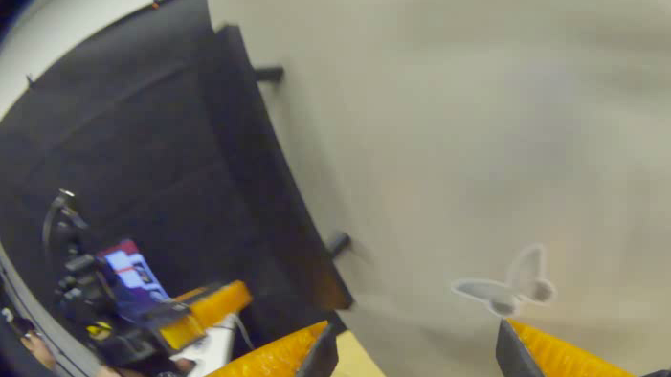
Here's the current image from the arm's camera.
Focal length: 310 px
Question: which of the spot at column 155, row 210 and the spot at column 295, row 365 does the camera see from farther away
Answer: The spot at column 155, row 210.

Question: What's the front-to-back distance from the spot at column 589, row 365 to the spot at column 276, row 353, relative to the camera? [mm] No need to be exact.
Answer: 47 mm.

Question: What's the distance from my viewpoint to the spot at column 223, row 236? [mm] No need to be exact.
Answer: 1088 mm.

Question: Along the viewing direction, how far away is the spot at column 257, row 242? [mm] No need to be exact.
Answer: 1115 mm.

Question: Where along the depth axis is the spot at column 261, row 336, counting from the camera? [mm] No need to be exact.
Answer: 1152 mm.

